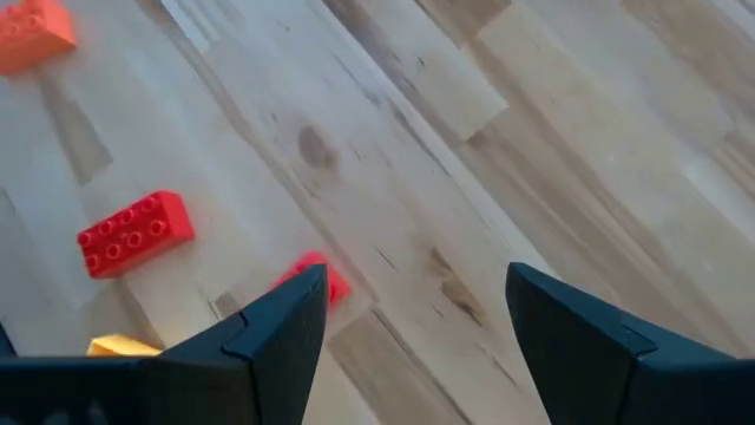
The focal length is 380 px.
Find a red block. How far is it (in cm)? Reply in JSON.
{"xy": [148, 228], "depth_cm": 23.2}
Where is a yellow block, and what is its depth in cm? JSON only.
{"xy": [116, 344], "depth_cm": 23.1}
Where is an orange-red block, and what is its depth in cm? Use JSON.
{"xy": [38, 36], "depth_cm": 26.5}
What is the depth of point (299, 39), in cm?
25.2
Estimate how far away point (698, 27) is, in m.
0.216
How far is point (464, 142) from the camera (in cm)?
22.9
